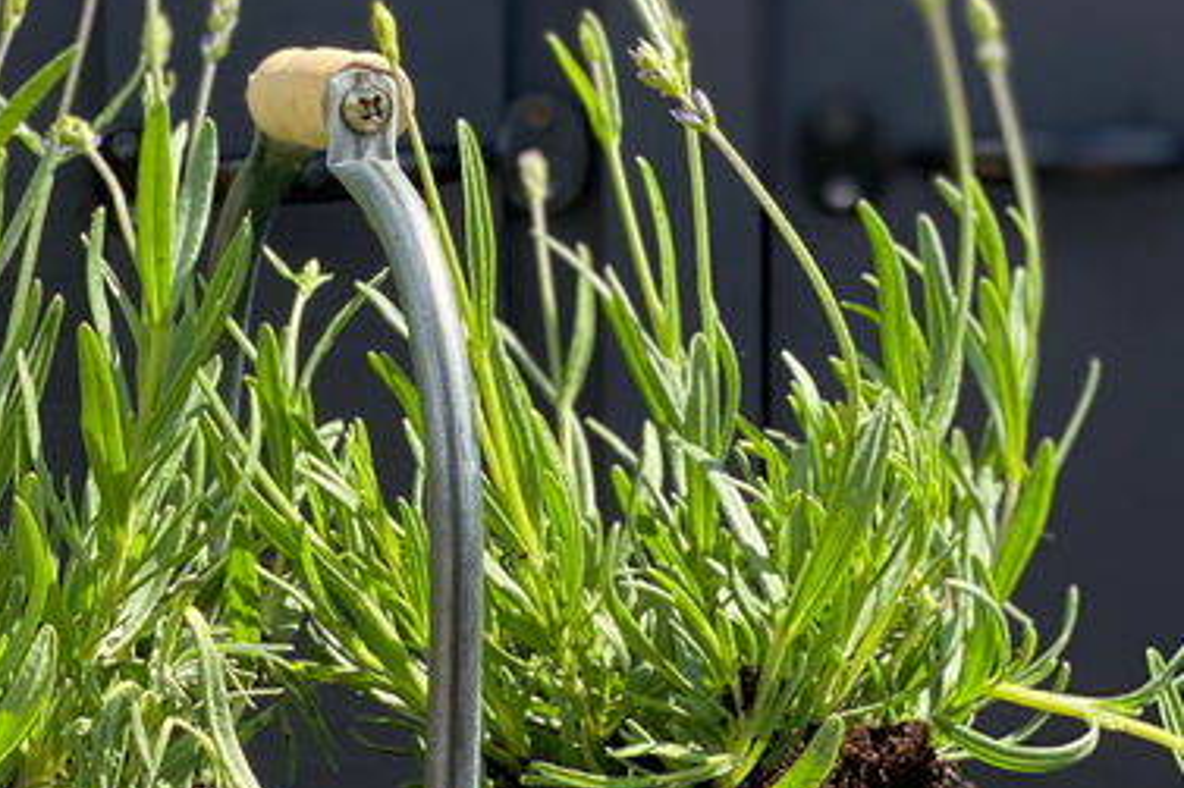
1. How far off is the wooden handle grip at (303,92) from whoever took this picture?
Options: 78.5 cm | 121.6 cm
78.5 cm
2. How far is pixel (70,758) from me, looking through this camera?
Options: 52.2 cm | 82.3 cm | 33.2 cm
82.3 cm
3. Would you say pixel (1044,73) is behind pixel (585,642), depth-wise, from the camera's view?
Options: No | Yes
Yes
4. How far from pixel (585,642) is the wooden handle grip at (303,92)?
Options: 5.0 cm | 3.0 cm | 8.1 cm | 13.3 cm
13.3 cm
5. distance camera pixel (902,623)
Options: 84.6 cm | 47.3 cm
84.6 cm
6. What's the straight distance from pixel (902,623) over to pixel (70,758)?
Options: 17.7 cm | 11.5 cm
17.7 cm
